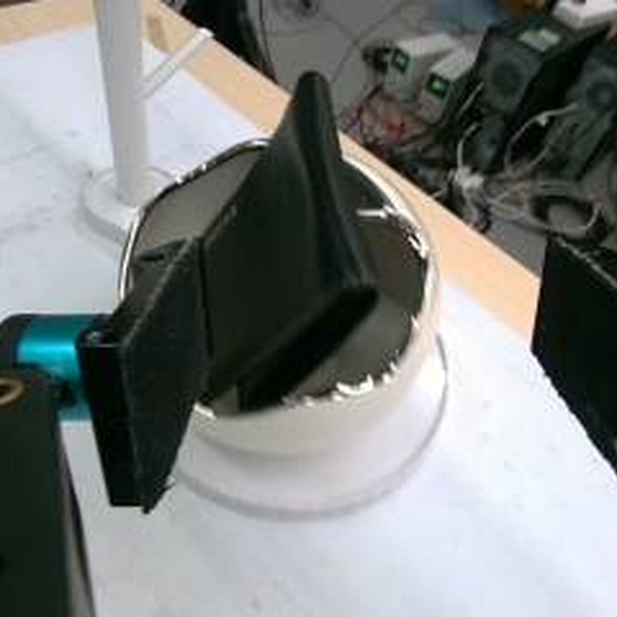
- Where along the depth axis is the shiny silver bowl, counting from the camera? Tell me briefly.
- Looks like 7.7 inches.
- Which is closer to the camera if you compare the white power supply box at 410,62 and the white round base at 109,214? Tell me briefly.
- The white round base, it seems.
